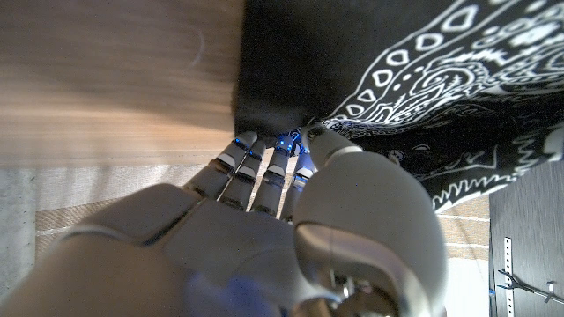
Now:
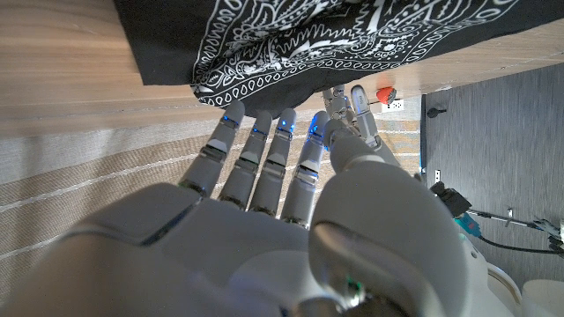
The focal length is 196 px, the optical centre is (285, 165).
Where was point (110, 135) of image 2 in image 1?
[165, 170]
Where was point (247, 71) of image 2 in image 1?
hidden
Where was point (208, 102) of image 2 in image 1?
hidden
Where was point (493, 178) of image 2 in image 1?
out of view
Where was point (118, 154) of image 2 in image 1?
hidden
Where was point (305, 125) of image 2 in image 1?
hidden
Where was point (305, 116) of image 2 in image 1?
hidden
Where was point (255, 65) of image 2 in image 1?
hidden
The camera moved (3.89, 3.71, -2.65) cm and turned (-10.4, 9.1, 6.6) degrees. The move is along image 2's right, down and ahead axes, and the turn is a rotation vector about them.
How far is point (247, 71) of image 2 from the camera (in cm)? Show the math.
Same point in image 1: hidden, so can't triangulate
Depth by eye ~ 18.6 cm
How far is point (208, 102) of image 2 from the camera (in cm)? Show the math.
Same point in image 1: hidden, so can't triangulate
Depth by eye ~ 20.8 cm
